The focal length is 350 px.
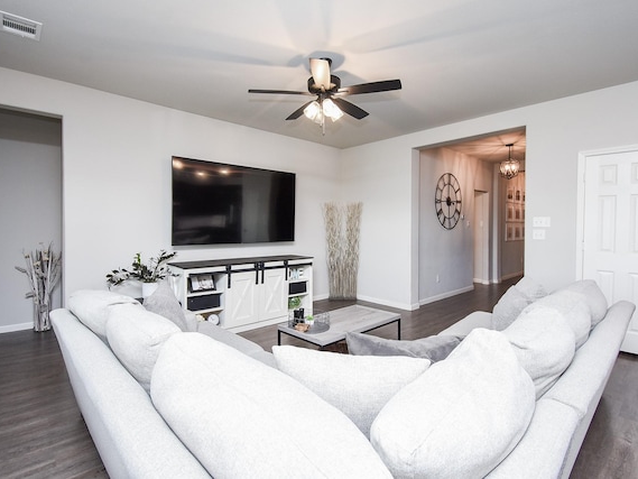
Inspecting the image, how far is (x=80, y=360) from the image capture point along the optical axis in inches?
52.3

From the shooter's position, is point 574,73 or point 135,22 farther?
point 574,73

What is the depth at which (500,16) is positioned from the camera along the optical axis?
2.34 meters

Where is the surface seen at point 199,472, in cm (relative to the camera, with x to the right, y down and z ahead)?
(-26, 50, 75)

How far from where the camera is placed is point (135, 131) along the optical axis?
387 centimetres

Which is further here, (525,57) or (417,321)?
(417,321)

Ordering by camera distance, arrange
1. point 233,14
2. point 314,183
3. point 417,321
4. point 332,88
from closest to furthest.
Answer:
1. point 233,14
2. point 332,88
3. point 417,321
4. point 314,183

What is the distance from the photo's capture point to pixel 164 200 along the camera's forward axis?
162 inches

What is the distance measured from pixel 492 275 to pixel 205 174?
6.25 m

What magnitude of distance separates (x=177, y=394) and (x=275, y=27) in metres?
2.44

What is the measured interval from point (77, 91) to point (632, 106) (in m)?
5.39

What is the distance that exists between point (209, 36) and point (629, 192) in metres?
3.99

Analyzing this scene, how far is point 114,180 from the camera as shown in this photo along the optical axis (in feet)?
12.3

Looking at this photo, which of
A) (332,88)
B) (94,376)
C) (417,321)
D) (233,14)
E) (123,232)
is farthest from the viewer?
(417,321)

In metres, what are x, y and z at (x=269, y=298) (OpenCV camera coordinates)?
(-0.61, 0.73, 4.30)

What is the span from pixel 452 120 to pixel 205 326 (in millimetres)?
3837

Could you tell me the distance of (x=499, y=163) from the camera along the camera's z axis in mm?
7469

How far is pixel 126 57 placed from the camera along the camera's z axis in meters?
2.91

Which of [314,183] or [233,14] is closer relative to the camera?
[233,14]

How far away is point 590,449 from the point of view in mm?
1925

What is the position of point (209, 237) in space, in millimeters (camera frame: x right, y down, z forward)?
(-1357, -27, 4329)

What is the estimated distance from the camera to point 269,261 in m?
4.31

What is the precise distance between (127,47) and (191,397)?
9.59 ft
